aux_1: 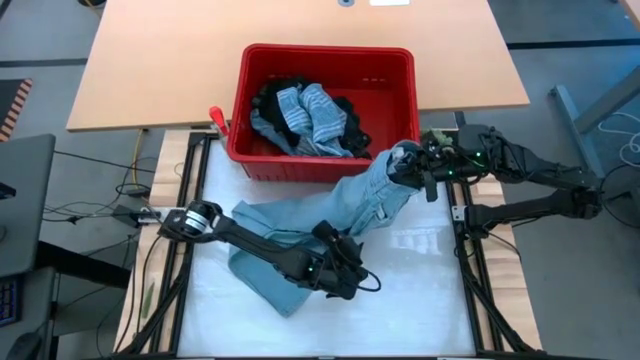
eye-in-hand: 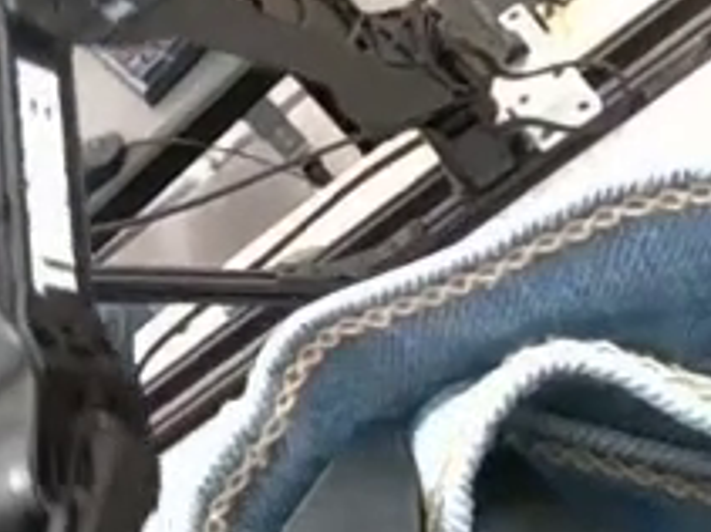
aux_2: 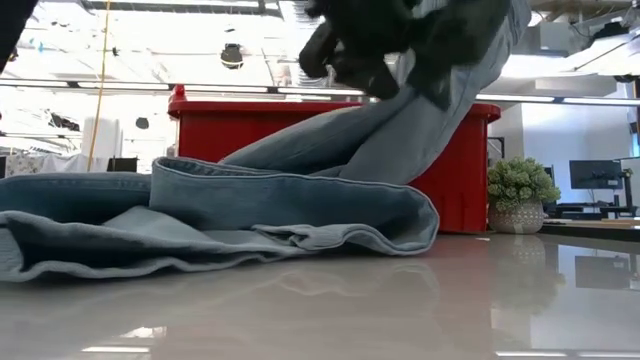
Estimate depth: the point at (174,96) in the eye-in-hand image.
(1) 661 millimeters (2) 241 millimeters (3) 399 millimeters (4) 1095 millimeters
4
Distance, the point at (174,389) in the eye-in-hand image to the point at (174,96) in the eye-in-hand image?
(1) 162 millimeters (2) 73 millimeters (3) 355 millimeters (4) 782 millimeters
3
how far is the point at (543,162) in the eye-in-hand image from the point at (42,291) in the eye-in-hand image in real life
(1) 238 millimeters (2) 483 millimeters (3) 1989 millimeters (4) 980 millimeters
2
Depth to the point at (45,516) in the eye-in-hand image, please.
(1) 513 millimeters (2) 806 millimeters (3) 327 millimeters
3
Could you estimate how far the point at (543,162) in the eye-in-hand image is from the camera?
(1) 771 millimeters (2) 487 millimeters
1
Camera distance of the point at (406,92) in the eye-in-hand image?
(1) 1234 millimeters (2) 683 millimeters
2
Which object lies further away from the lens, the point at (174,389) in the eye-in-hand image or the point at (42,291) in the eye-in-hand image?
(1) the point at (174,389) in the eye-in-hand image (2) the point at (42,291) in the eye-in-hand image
1
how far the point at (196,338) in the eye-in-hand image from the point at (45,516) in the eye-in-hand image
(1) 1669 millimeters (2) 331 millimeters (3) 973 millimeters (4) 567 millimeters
4
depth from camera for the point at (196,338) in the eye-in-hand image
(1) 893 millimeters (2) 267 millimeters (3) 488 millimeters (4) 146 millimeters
1
